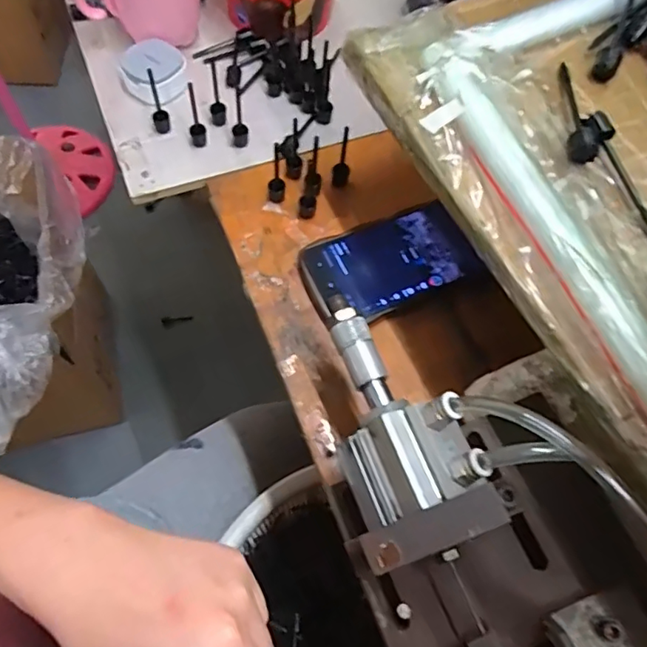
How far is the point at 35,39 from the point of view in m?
1.37

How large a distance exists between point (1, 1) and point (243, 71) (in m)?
1.11

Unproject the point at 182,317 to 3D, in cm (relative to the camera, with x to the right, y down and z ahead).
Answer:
(-30.6, -1.3, 117.7)

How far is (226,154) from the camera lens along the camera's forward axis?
1.597 ft

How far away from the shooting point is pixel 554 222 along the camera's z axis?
0.943 feet

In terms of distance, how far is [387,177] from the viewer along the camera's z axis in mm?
493

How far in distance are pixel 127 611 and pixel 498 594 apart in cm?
20.3

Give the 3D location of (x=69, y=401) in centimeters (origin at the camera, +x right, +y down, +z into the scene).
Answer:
(-49.8, 15.2, 106.5)

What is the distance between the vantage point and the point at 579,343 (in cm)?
27.2

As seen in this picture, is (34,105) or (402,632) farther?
(34,105)

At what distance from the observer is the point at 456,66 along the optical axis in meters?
0.33

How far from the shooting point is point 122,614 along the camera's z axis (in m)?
0.22

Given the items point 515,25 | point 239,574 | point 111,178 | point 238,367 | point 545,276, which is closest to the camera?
point 239,574

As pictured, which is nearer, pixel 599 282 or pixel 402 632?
pixel 599 282

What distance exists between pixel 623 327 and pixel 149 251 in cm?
113.3

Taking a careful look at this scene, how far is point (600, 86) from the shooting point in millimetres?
355

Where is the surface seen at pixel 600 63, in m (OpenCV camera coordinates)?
(0.174, -0.163, 0.347)

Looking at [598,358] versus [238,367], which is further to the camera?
[238,367]

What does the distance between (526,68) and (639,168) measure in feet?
0.30

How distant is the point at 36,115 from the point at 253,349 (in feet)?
2.91

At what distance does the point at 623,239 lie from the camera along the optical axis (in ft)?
0.99

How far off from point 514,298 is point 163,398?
3.075ft

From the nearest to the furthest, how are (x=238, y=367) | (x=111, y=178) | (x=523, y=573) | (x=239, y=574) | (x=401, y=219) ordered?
(x=239, y=574), (x=523, y=573), (x=401, y=219), (x=238, y=367), (x=111, y=178)
